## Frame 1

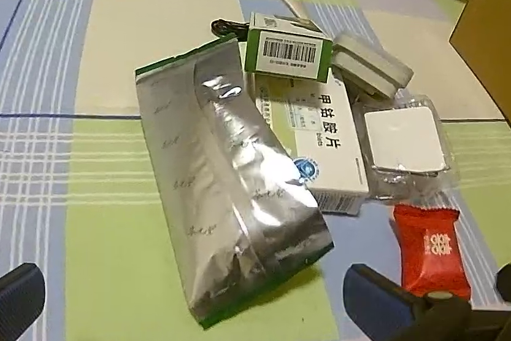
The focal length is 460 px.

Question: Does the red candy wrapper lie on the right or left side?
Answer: right

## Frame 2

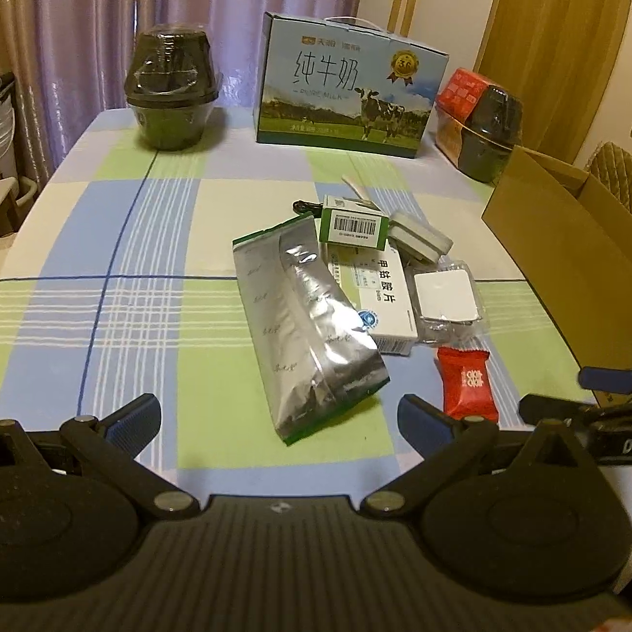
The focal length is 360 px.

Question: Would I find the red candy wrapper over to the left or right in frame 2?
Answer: right

